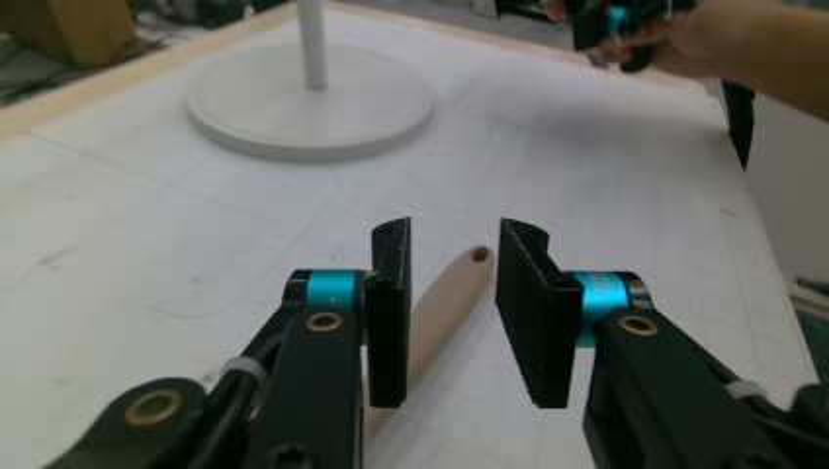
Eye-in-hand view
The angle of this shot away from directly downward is 48 degrees.
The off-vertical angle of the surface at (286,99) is 89 degrees.
